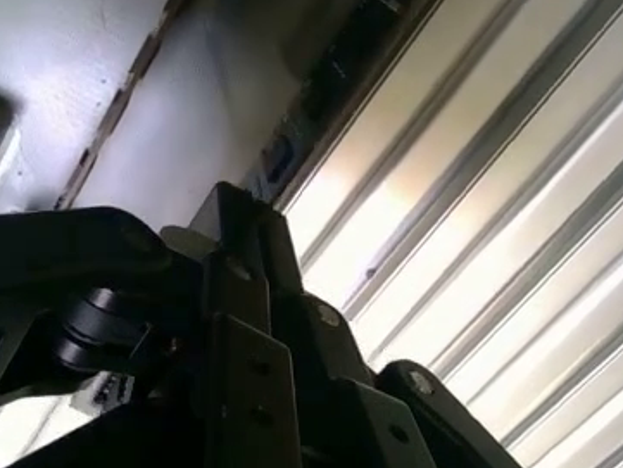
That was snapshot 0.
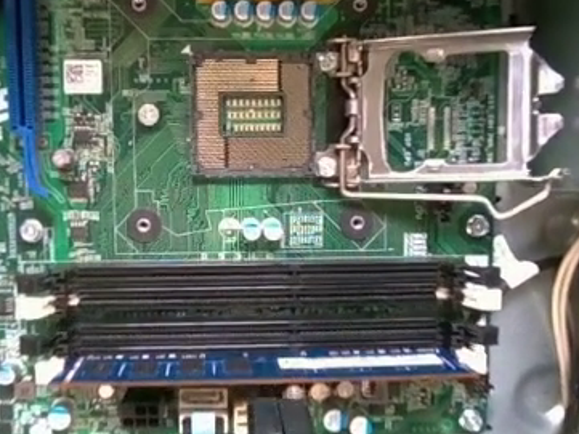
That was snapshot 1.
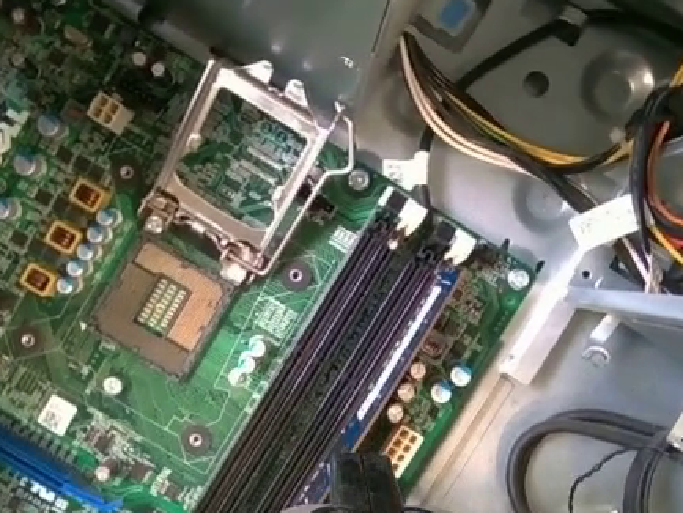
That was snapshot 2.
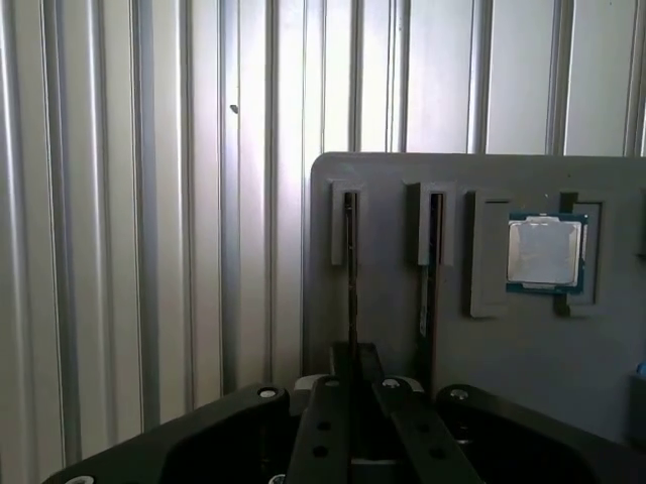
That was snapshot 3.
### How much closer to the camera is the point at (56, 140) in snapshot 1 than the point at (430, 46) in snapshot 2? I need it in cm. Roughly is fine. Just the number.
4

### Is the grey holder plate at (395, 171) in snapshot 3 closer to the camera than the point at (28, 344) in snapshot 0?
No.

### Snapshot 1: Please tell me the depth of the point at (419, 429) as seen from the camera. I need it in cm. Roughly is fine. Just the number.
24

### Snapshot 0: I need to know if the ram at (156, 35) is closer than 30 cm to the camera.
Yes.

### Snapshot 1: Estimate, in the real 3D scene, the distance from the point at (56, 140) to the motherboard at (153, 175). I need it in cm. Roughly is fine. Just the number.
4

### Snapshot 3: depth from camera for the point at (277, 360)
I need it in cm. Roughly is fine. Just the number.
20

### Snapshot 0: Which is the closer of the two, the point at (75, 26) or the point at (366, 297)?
point at (75, 26)

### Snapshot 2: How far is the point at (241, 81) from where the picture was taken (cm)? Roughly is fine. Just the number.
21

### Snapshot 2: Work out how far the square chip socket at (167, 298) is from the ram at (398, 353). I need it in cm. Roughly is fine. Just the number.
9

